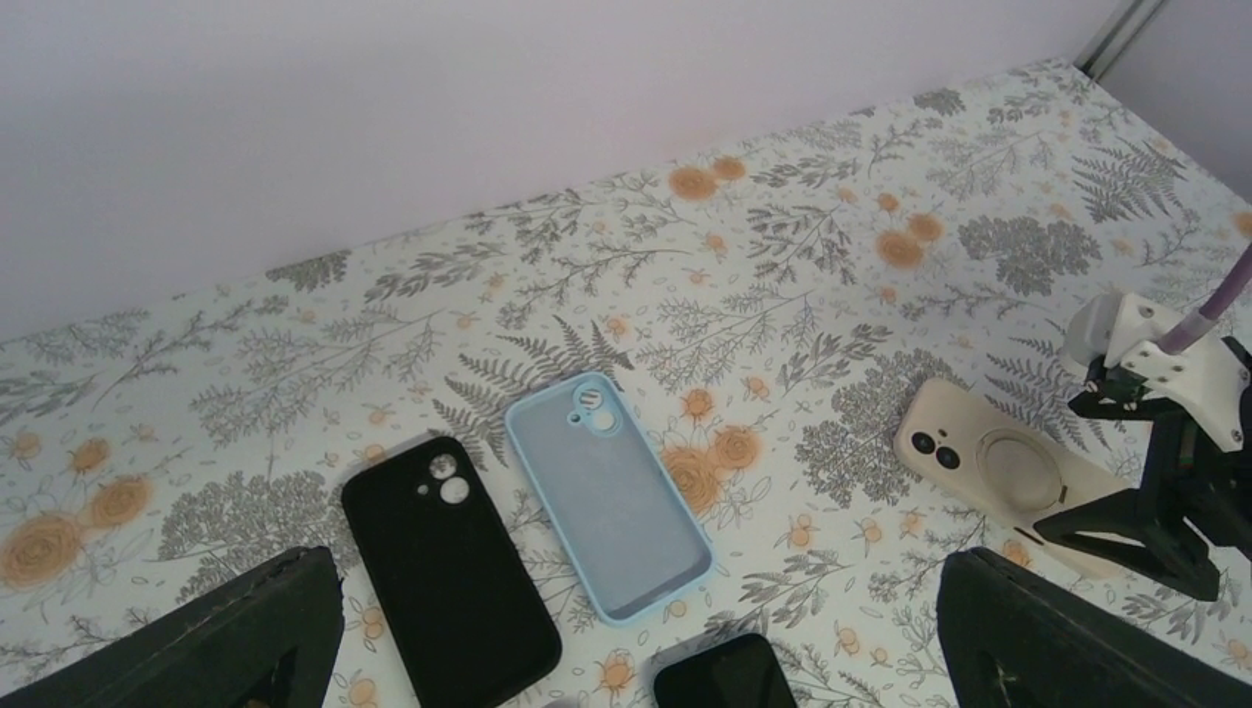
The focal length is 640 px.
**Question:** 10 centimeters of clearance, enough for the light blue case near (623, 522)? Write 1 for yes and 0 for no.
**Answer:** 1

**Question:** please estimate depth for the black case near (476, 634)
Answer in centimetres.
**Answer:** 34.1

**Question:** The light blue case near (623, 522), length end to end in centimetres?
**Answer:** 15.3

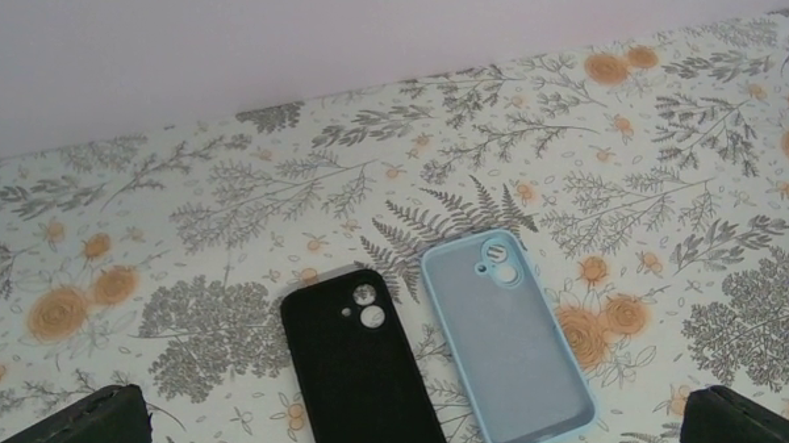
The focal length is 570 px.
**Question:** please estimate depth for the black case near (370, 413)
Answer in centimetres.
**Answer:** 36.3

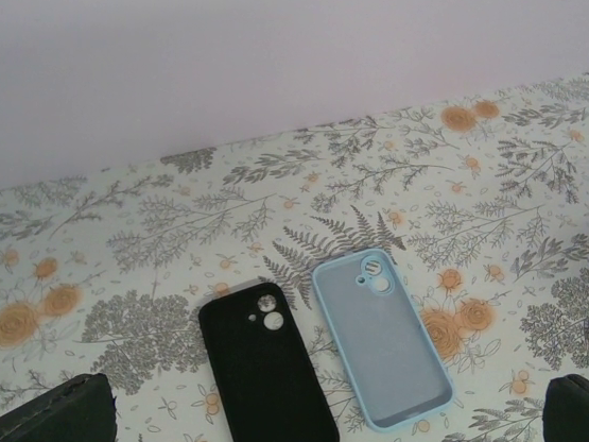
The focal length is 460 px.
**Question:** please estimate depth for the light blue case near (399, 377)
Answer in centimetres.
**Answer:** 37.8

